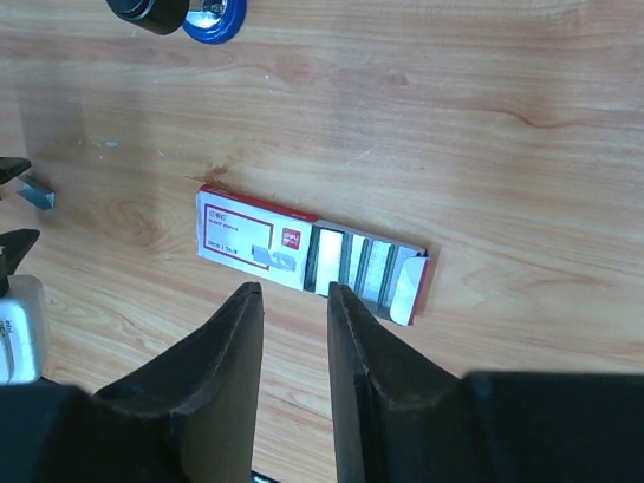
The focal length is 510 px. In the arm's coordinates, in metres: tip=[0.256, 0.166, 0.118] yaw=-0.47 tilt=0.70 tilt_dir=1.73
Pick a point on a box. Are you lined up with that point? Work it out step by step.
Box: at (262, 237)
Going straight down, the gripper lands at: (383, 204)
Offset right in the picture: about -0.060 m
Offset up in the picture: about -0.021 m
Picture right, in the arm's axes = (cos(yaw), sin(yaw)) = (cos(-0.47), sin(-0.47)) = (0.892, -0.453)
Picture up, in the arm's axes = (-sin(yaw), cos(yaw)) = (0.453, 0.892)
Move = offset right * picture right + offset up * picture up = -0.060 * (0.892, -0.453) + (-0.021) * (0.453, 0.892) = (-0.063, 0.008) m
New position = tip + move = (0.256, 0.166) + (-0.063, 0.008) = (0.193, 0.174) m
Distance to move = sqrt((-0.063)^2 + 0.008^2) = 0.064 m
Lined up (within 0.02 m)? 0.064 >= 0.02, so no
